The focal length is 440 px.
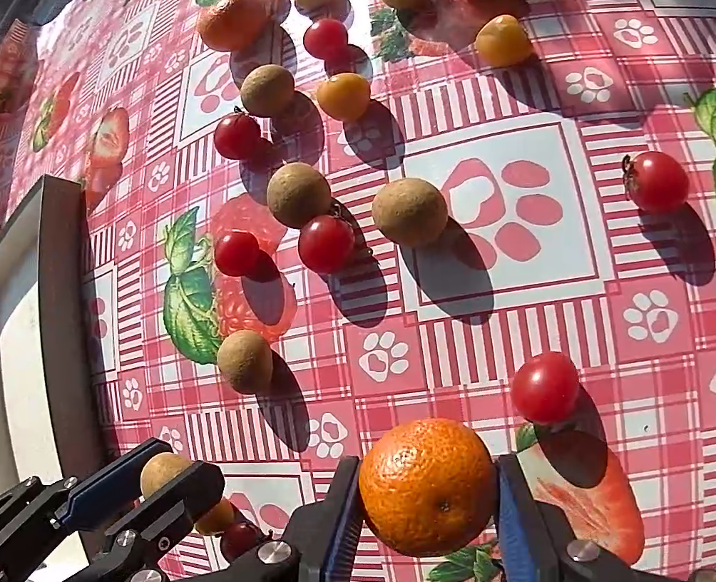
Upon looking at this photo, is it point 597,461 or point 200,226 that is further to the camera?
point 200,226

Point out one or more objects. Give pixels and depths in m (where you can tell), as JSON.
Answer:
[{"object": "mandarin", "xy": [429, 487], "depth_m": 0.090}, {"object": "cherry tomato", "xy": [239, 539]}]

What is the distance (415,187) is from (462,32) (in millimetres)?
94

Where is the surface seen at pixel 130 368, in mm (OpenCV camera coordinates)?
(-136, 40, 233)

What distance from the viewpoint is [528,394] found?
0.412 feet

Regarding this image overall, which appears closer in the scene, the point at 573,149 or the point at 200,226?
the point at 573,149

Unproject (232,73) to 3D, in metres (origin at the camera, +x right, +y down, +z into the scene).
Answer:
(-0.077, -0.129, 0.231)

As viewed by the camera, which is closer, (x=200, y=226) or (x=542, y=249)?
(x=542, y=249)

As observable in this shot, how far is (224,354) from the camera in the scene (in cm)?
17.3

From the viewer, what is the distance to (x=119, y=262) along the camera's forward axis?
249 mm

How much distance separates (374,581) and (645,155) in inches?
7.67

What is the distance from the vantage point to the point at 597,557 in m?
0.061

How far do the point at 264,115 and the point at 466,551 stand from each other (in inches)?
8.31

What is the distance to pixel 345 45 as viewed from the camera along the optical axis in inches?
7.52

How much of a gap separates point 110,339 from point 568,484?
0.260m

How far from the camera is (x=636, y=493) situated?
0.120 meters

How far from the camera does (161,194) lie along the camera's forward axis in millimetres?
238

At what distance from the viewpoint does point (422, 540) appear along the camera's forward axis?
0.090 meters
